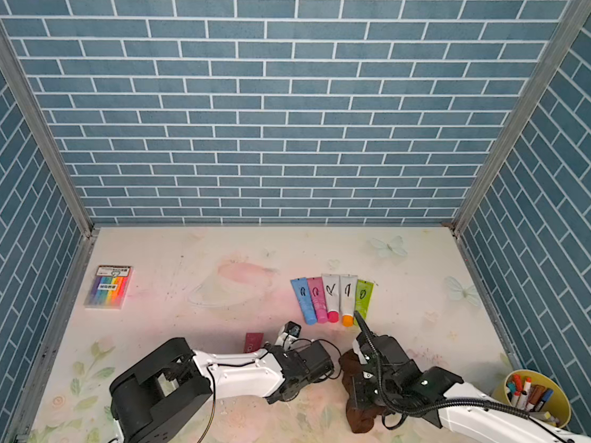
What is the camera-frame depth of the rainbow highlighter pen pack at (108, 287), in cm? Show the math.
Edges: (102, 309), (113, 265)
True size: about 12.5 cm
Apparent size = sqrt((113 - 102)^2 + (309 - 265)^2) = 45 px
Focal length: about 390 px
Depth = focal length * true size / apparent size = 390 * 12.5 / 45 = 108.3 cm
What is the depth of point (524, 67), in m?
0.90
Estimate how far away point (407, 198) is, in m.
1.20
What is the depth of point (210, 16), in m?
0.80
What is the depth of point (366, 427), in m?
0.82
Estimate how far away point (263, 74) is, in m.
0.90
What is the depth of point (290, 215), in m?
1.25
